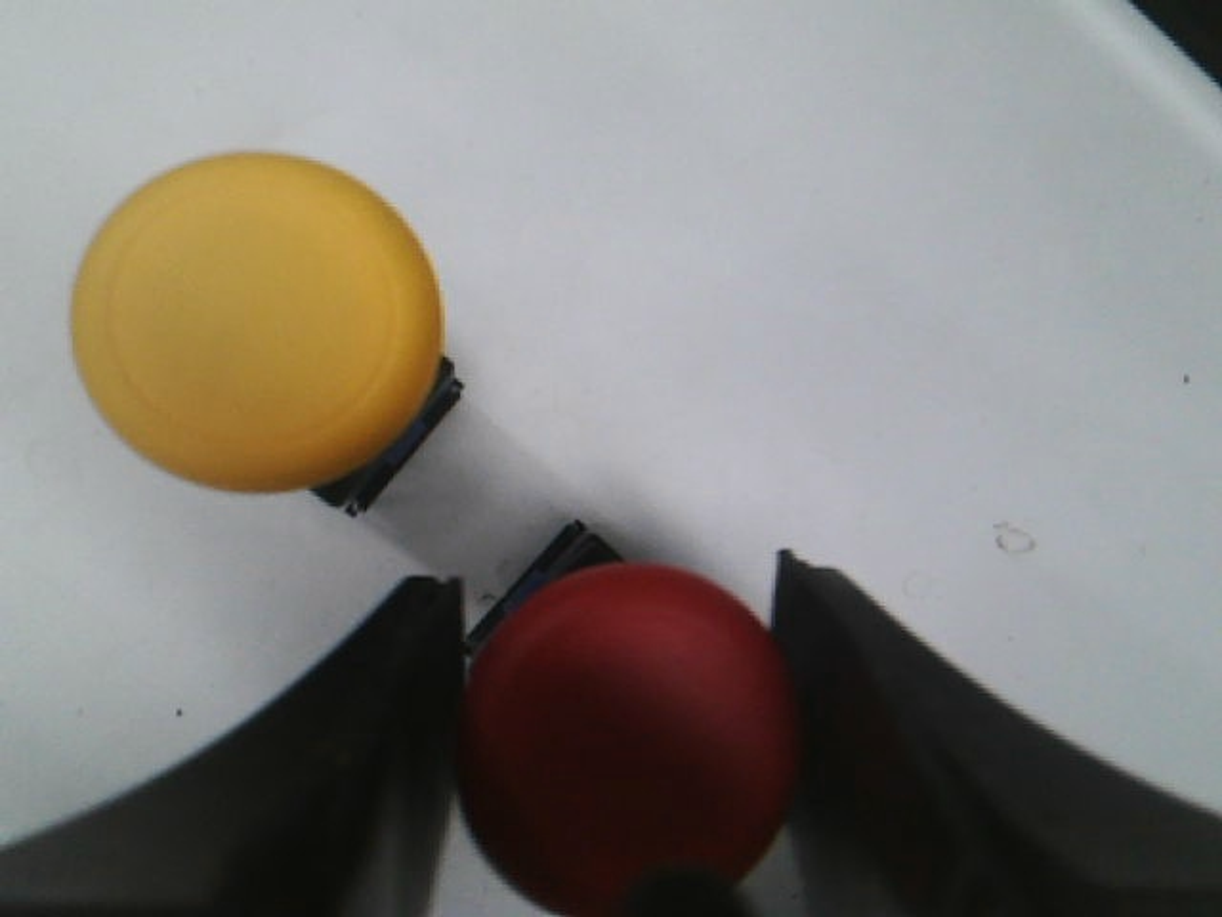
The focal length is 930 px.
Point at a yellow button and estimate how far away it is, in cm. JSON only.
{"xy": [256, 323], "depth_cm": 10.2}
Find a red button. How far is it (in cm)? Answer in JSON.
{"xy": [632, 736], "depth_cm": 10.1}
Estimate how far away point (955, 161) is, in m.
0.205
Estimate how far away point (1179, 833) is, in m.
0.066
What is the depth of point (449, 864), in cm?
17.0
